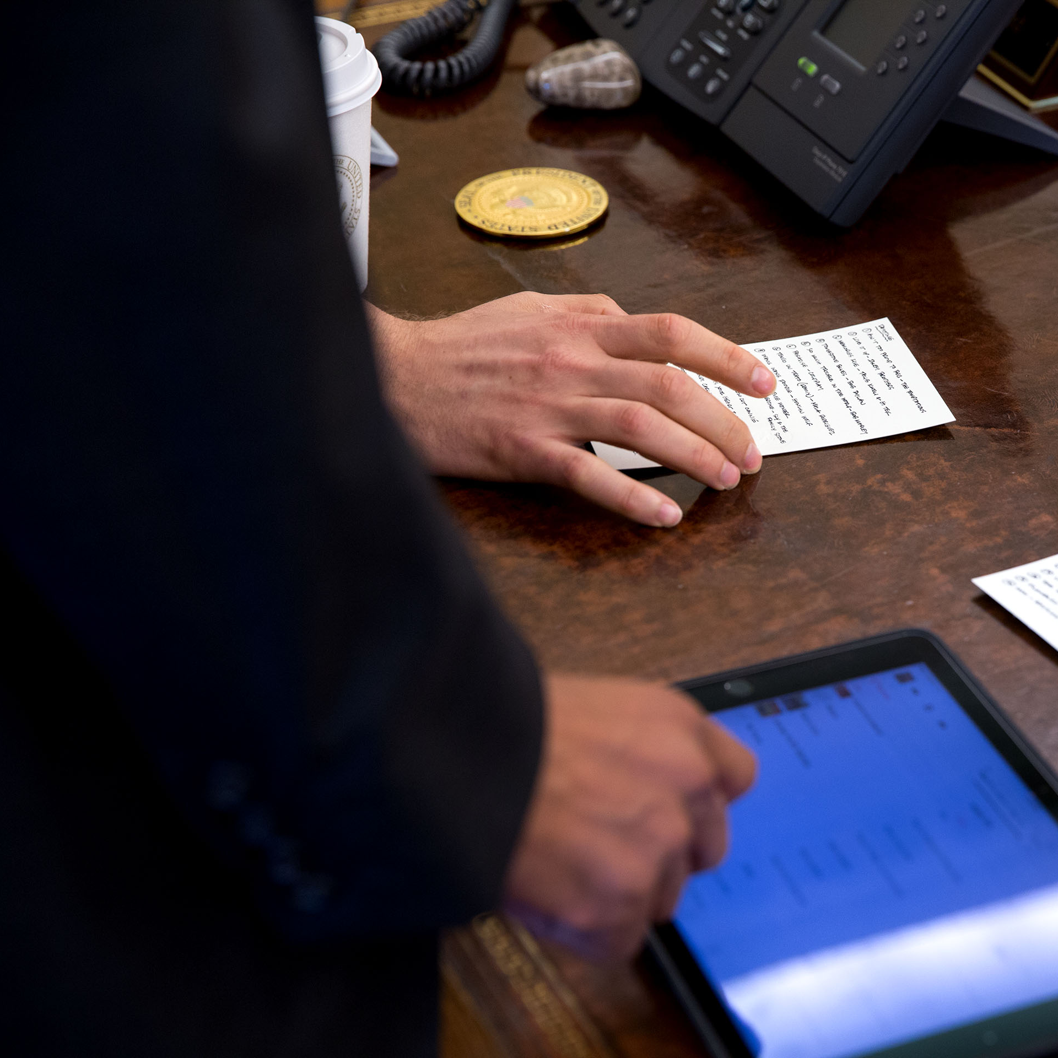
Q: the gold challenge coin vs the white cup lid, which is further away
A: The gold challenge coin lies farther out.
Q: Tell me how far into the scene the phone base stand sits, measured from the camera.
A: The phone base stand sits about 1065 millimeters away.
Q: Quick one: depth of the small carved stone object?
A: The camera is 1124 millimeters from the small carved stone object.
